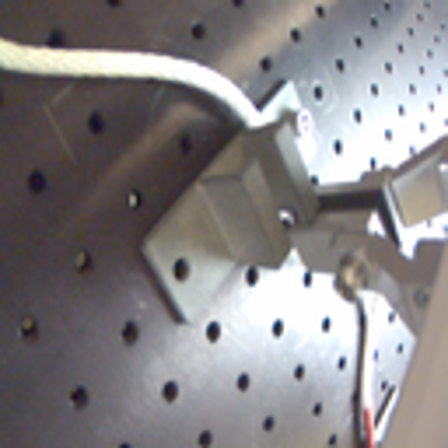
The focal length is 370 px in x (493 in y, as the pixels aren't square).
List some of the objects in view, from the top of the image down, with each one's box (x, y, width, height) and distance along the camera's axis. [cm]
- white rope: [0, 38, 262, 88], 10.7 cm
- thin white cable: [357, 290, 21, 158], 20.0 cm

